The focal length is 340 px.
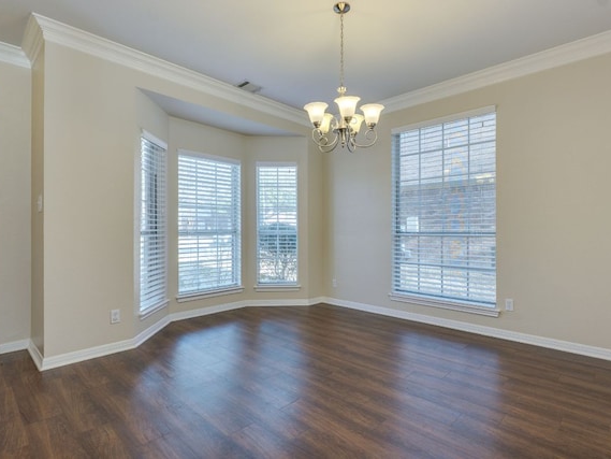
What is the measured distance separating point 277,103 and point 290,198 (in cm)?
142

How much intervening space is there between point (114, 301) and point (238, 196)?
2400 millimetres

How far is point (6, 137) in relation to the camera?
3329 mm

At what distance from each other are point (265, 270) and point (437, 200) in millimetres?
2746

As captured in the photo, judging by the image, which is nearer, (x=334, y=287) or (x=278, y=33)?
(x=278, y=33)

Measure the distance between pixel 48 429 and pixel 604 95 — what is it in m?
5.09

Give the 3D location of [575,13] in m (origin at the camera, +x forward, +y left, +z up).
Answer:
(2.72, -2.20, 1.76)

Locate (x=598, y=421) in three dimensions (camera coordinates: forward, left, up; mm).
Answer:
(2090, -1845, -1210)

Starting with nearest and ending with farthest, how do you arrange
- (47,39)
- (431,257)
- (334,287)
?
(47,39)
(431,257)
(334,287)

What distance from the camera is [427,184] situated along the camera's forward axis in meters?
4.31

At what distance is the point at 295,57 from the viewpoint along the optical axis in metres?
3.46

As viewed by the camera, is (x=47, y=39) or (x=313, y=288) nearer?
(x=47, y=39)

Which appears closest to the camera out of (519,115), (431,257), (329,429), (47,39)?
(329,429)

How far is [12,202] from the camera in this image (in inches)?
133

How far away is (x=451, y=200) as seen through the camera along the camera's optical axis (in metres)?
4.10

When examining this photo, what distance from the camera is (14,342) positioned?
3410 mm

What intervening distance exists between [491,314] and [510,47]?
2.76 meters

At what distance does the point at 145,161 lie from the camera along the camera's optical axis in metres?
3.88

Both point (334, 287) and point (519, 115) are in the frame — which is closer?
point (519, 115)

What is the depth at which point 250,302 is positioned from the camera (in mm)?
5331

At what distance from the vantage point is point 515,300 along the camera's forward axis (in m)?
3.61

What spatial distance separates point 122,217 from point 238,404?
217cm

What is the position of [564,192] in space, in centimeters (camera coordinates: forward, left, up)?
(330, -257, 36)
